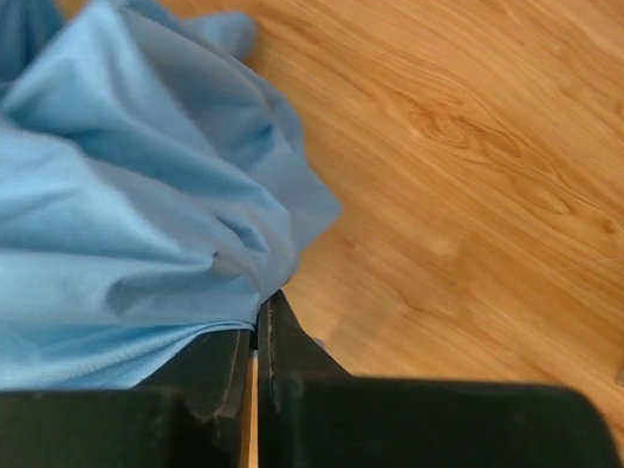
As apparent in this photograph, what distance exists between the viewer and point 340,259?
35.2 centimetres

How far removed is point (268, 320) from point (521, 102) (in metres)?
0.32

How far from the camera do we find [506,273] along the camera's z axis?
0.37 metres

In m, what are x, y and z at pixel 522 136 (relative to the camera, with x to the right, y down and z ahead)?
(0.144, -0.067, 0.368)

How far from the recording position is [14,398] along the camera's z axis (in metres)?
0.03

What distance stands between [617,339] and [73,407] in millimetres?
421

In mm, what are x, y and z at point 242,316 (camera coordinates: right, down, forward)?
(-16, 19, 116)

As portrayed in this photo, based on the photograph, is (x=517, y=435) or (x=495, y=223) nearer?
(x=517, y=435)

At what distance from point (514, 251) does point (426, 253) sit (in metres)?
0.06

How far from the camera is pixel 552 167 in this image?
37.1cm

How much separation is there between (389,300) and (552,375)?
5.02 inches

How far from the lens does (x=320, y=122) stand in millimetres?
349

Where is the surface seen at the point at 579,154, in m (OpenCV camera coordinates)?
(0.184, -0.055, 0.373)

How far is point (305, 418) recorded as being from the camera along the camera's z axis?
0.03 metres

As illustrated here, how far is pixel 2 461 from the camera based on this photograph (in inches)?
1.15

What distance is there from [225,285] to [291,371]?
5.5cm

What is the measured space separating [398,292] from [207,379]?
290 millimetres

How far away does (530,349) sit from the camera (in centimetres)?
37.1

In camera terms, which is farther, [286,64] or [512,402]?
[286,64]

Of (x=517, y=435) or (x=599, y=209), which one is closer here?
(x=517, y=435)

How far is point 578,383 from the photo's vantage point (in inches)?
14.81
